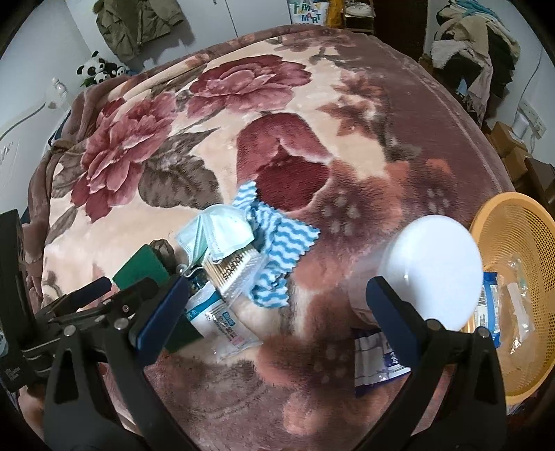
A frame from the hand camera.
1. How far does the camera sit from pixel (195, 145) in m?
0.431 m
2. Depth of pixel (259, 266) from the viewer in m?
0.246 m
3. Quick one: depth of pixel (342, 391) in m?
0.189 m
